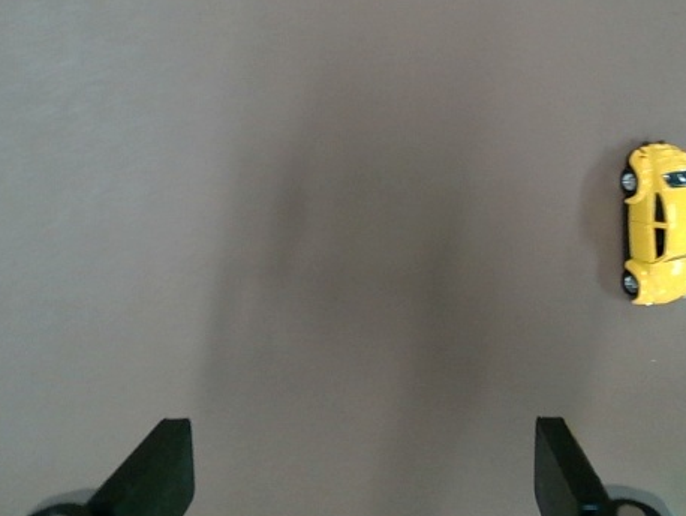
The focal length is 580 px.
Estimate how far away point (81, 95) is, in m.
0.272
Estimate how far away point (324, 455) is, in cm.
34.0
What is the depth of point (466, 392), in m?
0.365
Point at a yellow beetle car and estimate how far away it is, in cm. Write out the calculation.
Location: (668, 233)
Edge pixels: (664, 143), (667, 302)
Size in the image = √((667 - 664)² + (302 - 143)²) = 159 px
Real size ≈ 10.2 cm
Distance from the camera = focal length · real size / size in the image = 580 · 10.2 / 159 = 37.2 cm
